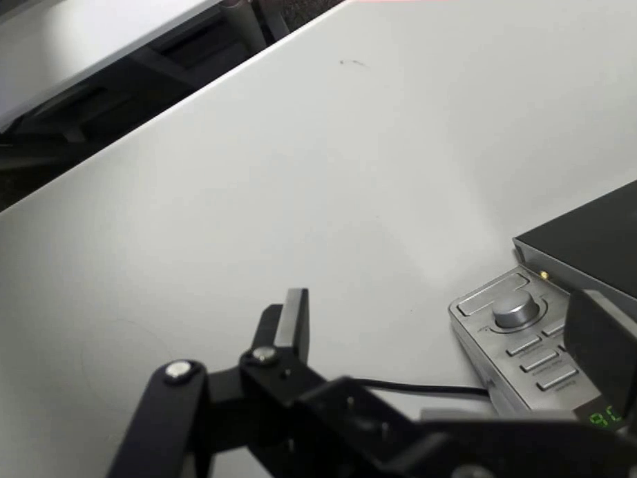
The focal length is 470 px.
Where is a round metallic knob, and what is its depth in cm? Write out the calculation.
Position in the image: (516, 308)
Endpoints: (494, 316), (534, 302)
Apparent size = √((534 − 494)² + (316 − 302)²) = 42 px
Real size ≈ 3.0 cm
Depth = focal length × real size ÷ apparent size = 470 × 3.0 ÷ 42 = 33.6 cm
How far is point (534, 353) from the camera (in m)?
0.304
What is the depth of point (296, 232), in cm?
41.7
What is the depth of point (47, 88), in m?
0.519
